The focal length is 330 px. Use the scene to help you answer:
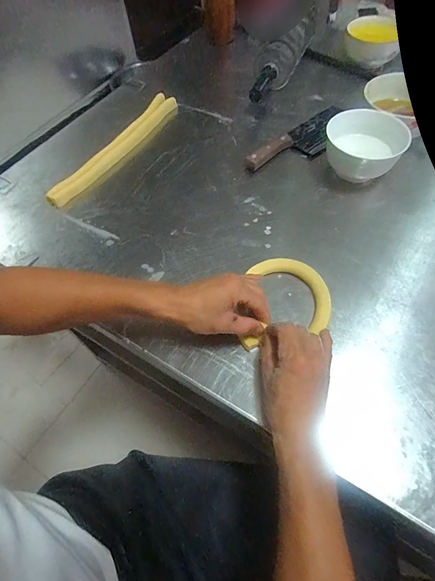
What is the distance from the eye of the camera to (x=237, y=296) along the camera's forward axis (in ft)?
1.343

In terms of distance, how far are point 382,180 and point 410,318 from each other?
1.041 feet

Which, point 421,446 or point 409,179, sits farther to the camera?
point 409,179

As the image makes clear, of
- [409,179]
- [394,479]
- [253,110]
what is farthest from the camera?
[253,110]

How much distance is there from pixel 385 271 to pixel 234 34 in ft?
3.042

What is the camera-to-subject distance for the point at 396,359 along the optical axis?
0.451 metres

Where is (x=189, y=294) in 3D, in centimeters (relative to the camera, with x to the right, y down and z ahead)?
(-3.5, 0.5, 40.7)

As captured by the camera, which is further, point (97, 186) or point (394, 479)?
point (97, 186)

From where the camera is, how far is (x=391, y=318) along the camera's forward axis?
18.94 inches

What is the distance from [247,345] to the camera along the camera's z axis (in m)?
0.456

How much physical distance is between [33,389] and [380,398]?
4.241ft

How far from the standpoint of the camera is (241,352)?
45.9cm

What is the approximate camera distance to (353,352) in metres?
0.457

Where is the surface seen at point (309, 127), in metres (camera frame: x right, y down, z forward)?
(0.206, -0.363, 0.741)

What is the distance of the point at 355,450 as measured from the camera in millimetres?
392

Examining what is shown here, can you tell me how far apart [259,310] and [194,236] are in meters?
0.215

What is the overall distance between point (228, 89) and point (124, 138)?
1.082 feet

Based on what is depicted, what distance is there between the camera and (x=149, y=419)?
1172 millimetres

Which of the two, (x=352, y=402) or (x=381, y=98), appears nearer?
(x=352, y=402)

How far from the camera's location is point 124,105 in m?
0.839

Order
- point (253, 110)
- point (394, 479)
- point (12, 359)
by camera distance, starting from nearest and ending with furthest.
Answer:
point (394, 479) → point (253, 110) → point (12, 359)

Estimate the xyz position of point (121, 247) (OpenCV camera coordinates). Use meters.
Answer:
(-0.166, -0.074, 0.573)

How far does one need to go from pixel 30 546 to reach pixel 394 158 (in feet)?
2.317
